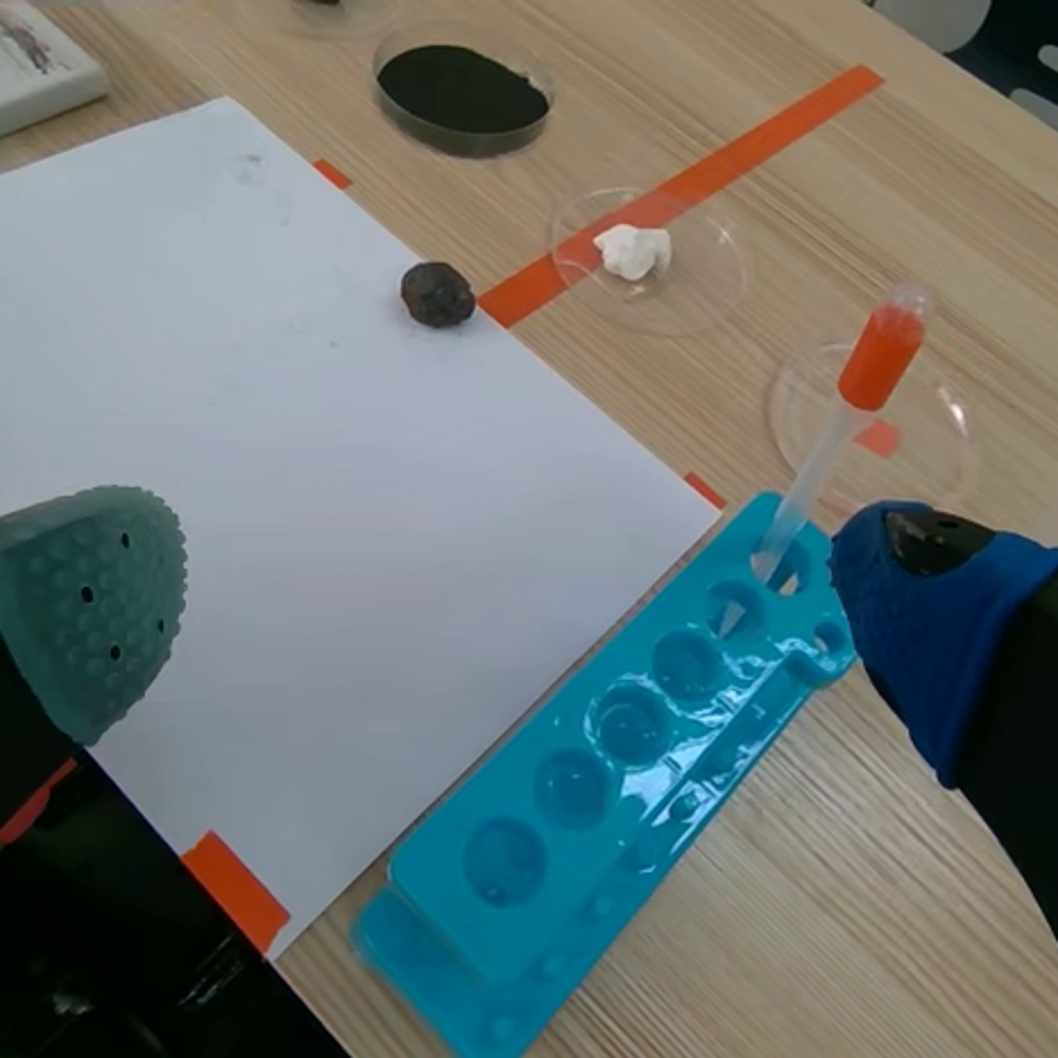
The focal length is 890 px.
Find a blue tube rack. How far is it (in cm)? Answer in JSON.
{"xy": [560, 875], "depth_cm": 19.8}
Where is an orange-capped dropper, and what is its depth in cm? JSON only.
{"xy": [832, 433], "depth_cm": 20.7}
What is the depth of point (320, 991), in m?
0.235
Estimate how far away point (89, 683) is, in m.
0.097
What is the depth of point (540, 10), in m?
0.489
